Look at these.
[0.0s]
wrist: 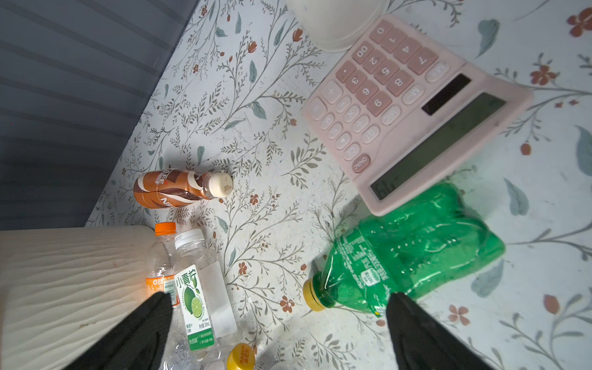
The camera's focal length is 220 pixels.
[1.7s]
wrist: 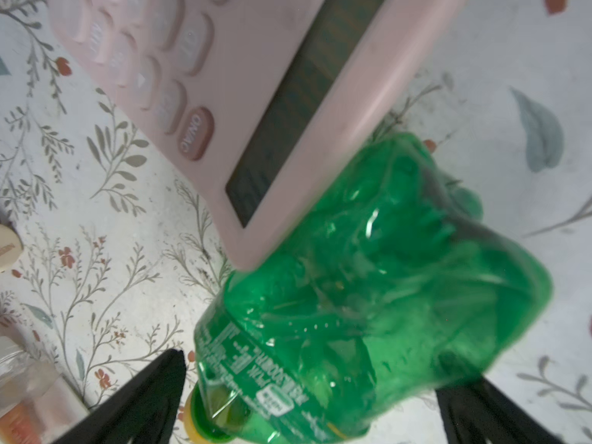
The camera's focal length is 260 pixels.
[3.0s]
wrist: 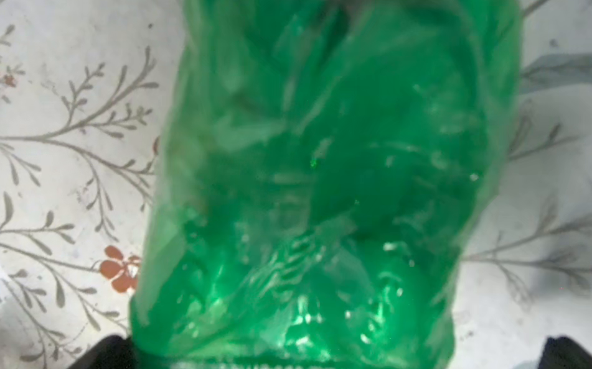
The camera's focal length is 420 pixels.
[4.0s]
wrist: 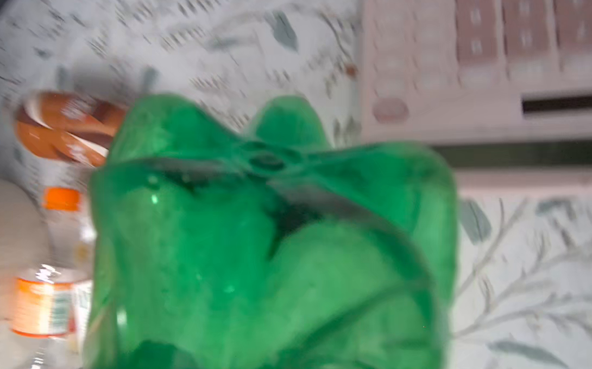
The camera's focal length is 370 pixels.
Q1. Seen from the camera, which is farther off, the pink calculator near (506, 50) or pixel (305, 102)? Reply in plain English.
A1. Between the pink calculator near (506, 50) and pixel (305, 102), the object deeper in the scene is pixel (305, 102).

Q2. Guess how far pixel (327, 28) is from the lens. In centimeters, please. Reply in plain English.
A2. The camera is separated from pixel (327, 28) by 26.9 centimeters.

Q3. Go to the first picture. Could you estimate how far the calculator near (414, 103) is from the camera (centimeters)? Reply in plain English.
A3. The scene depth at the calculator near (414, 103) is 18.8 centimeters.

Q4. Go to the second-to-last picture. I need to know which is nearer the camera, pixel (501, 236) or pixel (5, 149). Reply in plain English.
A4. Between pixel (501, 236) and pixel (5, 149), the one that comes first in depth is pixel (501, 236).

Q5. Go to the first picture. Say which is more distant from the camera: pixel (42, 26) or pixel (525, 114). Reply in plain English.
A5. Of pixel (42, 26) and pixel (525, 114), the one sitting further away is pixel (42, 26).

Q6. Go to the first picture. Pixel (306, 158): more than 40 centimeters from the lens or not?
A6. No

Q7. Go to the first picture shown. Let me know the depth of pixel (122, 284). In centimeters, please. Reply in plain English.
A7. Pixel (122, 284) appears at a camera distance of 31.1 centimeters.

